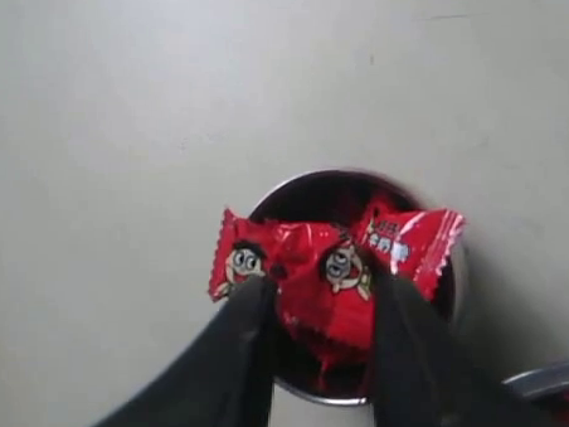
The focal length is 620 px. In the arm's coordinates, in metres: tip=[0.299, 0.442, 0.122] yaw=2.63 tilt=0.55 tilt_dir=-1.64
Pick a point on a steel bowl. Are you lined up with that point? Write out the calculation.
Steel bowl: at (302, 198)
Where the gripper would land: (366, 296)
Gap right in the picture ≈ -0.025 m
Gap up in the picture ≈ 0.027 m
Picture right, in the arm's axes = (cos(yaw), sin(yaw)) = (cos(2.63), sin(2.63)) = (-0.872, 0.490)
Picture up, in the arm's axes = (-sin(yaw), cos(yaw)) = (-0.490, -0.872)
Move = gap right × picture right + gap up × picture up = -0.025 × (-0.872, 0.490) + 0.027 × (-0.490, -0.872) = (0.009, -0.036) m
Target = tip + move = (0.299, 0.442) + (0.009, -0.036) = (0.308, 0.406) m
Length of the move = √(0.009² + (-0.036)²) = 0.037 m
Lined up (within 0.02 m)? 0.037 ≥ 0.02, so no
